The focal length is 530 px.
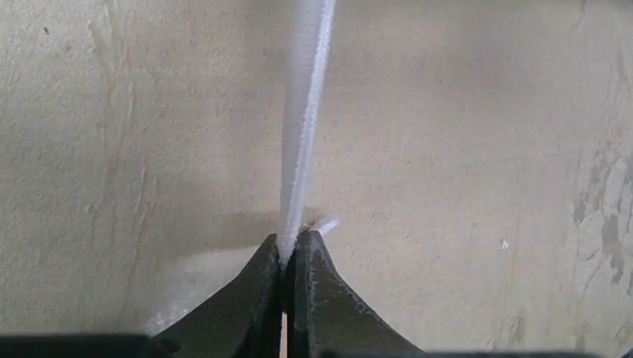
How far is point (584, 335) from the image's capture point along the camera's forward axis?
0.324 metres

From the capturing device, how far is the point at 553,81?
29.1cm

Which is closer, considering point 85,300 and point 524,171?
point 85,300

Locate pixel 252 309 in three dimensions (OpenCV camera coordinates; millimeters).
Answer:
(-11, 22, 91)

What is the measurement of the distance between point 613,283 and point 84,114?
34.2 centimetres

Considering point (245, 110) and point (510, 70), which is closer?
point (245, 110)

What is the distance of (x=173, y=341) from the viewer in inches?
3.01

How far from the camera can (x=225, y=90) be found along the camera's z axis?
16.7cm

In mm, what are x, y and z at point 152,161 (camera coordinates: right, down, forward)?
(-48, -5, 154)

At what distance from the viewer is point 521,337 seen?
0.280 m

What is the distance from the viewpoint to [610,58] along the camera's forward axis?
33.5 cm

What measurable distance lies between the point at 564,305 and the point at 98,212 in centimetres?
26.9

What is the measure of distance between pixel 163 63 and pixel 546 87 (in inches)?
8.58

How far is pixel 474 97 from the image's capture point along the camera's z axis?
24.7cm

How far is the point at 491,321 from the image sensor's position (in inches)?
10.33

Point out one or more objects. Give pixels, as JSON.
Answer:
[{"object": "white ribbon", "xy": [315, 38]}]

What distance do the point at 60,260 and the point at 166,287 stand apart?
3.1cm

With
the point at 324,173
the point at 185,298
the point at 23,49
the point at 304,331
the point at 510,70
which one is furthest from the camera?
the point at 510,70
